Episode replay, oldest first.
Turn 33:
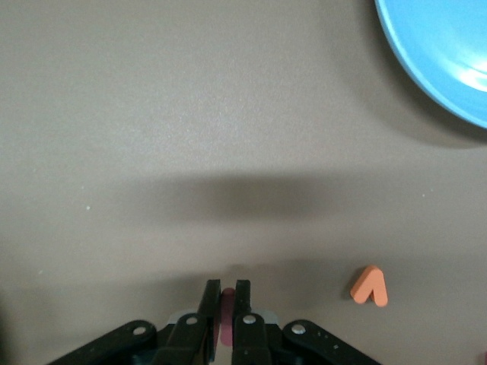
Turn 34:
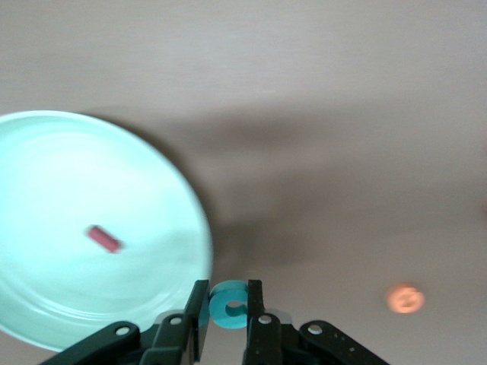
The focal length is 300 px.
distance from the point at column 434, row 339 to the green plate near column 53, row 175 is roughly 14.1 inches
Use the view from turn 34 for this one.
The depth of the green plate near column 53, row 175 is 8.3 inches.
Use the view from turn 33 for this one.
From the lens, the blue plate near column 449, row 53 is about 6.9 inches away.
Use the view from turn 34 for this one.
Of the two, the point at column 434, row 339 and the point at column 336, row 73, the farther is the point at column 434, row 339.
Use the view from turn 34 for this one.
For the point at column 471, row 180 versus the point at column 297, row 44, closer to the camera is the point at column 297, row 44.
